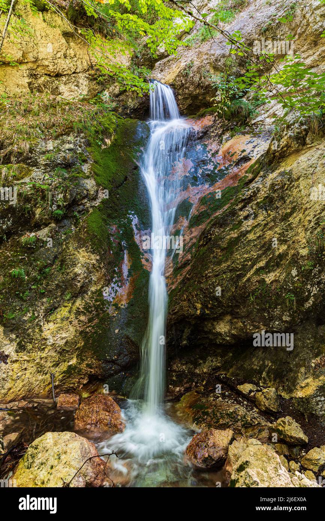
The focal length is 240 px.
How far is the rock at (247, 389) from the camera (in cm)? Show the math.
Endpoints: (237, 386), (256, 391)
Actual span ≈ 37.1 cm
Apparent span = √((256 - 237)² + (391 - 386)²) = 20 px
Depth = focal length · actual span / apparent span = 240 · 37.1 / 20 = 445.2 cm
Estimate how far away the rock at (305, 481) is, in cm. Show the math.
Endpoints: (292, 474), (320, 487)
Actual span ≈ 34.6 cm
Apparent span = √((320 - 292)² + (487 - 474)²) = 31 px
Depth = focal length · actual span / apparent span = 240 · 34.6 / 31 = 267.9 cm
